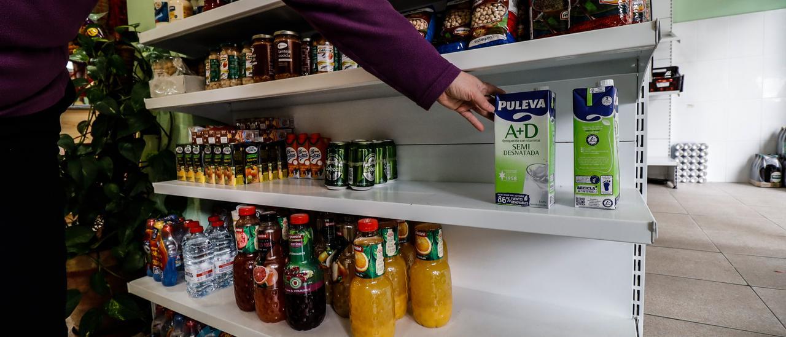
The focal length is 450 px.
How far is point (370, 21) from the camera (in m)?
0.732
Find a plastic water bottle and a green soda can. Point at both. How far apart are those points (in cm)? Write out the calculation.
Plastic water bottle: pixel (199, 264), depth: about 124.4 cm
Green soda can: pixel (361, 165), depth: about 106.2 cm
Offset in the image plane: about 53.6 cm
Depth offset = 124.4 - 106.2 = 18.2 cm
Distance = sqrt(offset in the image plane^2 + depth offset^2) = sqrt(53.6^2 + 18.2^2) = 56.6 cm
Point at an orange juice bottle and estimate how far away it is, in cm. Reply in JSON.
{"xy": [431, 278], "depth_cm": 99.3}
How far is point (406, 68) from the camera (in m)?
0.751
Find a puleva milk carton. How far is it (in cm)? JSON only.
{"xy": [595, 147], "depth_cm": 77.2}
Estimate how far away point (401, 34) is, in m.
0.739
